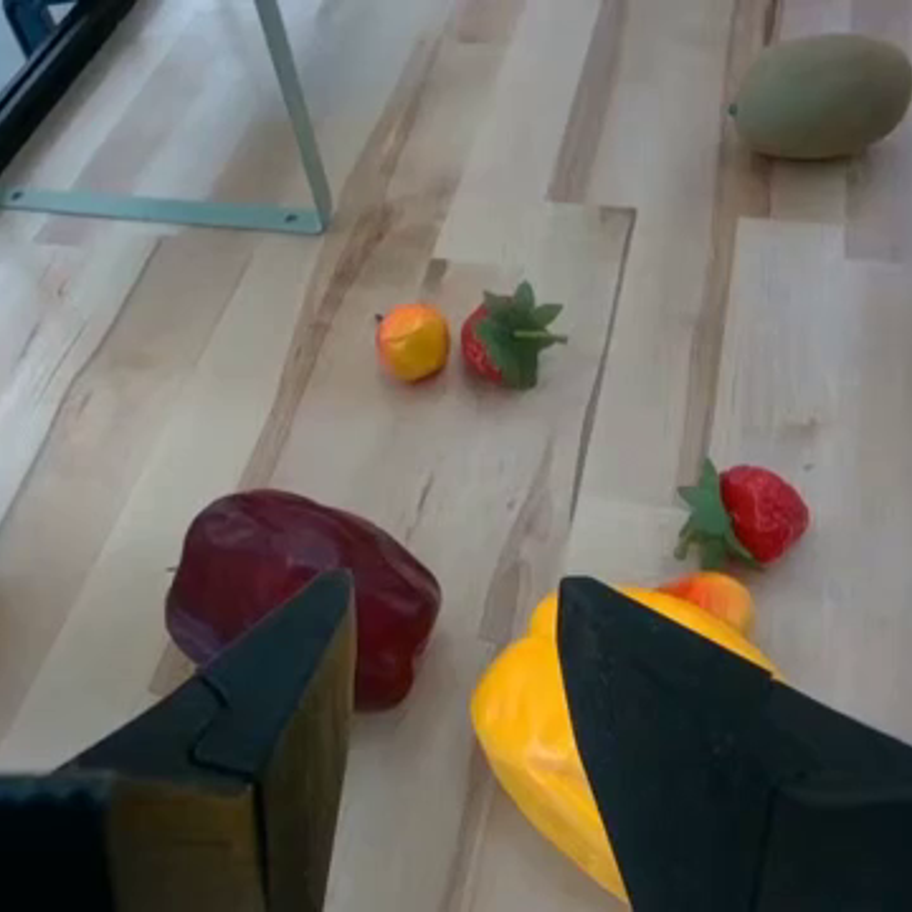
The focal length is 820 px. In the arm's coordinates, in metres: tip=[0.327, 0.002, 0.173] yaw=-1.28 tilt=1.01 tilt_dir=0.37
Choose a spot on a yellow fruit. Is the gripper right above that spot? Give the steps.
Yellow fruit: pixel (533, 720)
Where the gripper would land: (484, 870)
Offset right in the image ~ 0.015 m
Offset up in the image ~ 0.022 m
Image right, in the arm's axes = (cos(yaw), sin(yaw)) = (cos(-1.28), sin(-1.28)) = (0.287, -0.958)
Image up, in the arm's axes = (-sin(yaw), cos(yaw)) = (0.958, 0.287)
Move = offset right * image right + offset up * image up = 0.015 * (0.287, -0.958) + 0.022 * (0.958, 0.287) = (0.025, -0.008) m
Goal = tip + move = (0.327, 0.002) + (0.025, -0.008) = (0.352, -0.006) m
Distance to move = sqrt(0.025**2 + (-0.008)**2) = 0.026 m
Lined up (within 0.02 m)? 0.026 >= 0.02, so no
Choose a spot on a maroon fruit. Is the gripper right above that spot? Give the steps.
Maroon fruit: pixel (252, 563)
Where the gripper would land: (484, 870)
Offset right in the image ~ -0.061 m
Offset up in the image ~ 0.072 m
Image right, in the arm's axes = (cos(yaw), sin(yaw)) = (cos(-1.28), sin(-1.28)) = (0.287, -0.958)
Image up, in the arm's axes = (-sin(yaw), cos(yaw)) = (0.958, 0.287)
Move = offset right * image right + offset up * image up = -0.061 * (0.287, -0.958) + 0.072 * (0.958, 0.287) = (0.051, 0.079) m
Goal = tip + move = (0.327, 0.002) + (0.051, 0.079) = (0.378, 0.081) m
Distance to move = sqrt(0.051**2 + 0.079**2) = 0.094 m
Lined up (within 0.02 m)? 0.094 >= 0.02, so no
